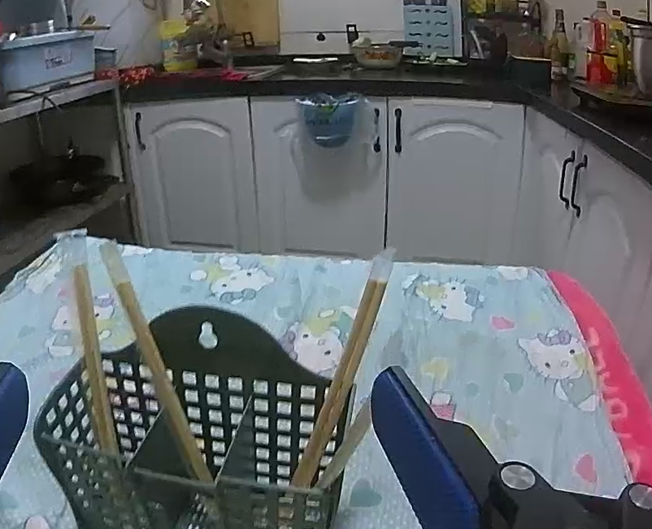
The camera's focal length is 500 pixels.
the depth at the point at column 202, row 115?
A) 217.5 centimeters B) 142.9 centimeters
B

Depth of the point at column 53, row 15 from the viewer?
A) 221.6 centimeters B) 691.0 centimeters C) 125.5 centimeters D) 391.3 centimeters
C

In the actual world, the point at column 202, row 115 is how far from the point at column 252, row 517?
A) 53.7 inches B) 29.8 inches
A

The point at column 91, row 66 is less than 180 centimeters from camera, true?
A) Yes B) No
A

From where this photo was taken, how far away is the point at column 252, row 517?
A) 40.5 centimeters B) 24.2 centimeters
B

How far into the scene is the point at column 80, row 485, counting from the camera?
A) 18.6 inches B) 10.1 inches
B

